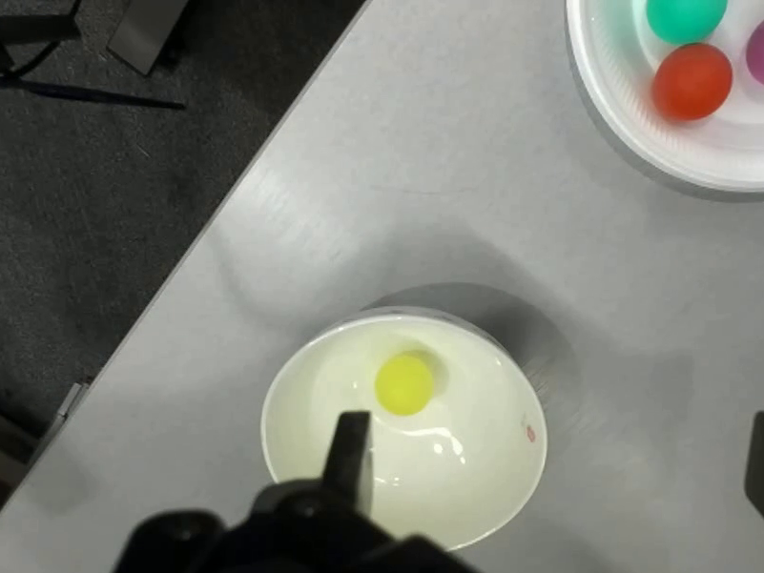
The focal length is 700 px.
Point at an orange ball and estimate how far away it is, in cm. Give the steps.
Pixel: (691, 84)
Edge pixels: (691, 44), (691, 119)
Apparent size = 119 - 44 = 75 px
True size: about 3.8 cm
Depth = focal length * true size / apparent size = 700 * 3.8 / 75 = 35.5 cm
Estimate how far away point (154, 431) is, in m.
0.528
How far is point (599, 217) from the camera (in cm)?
43.7
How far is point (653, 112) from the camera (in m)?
0.394
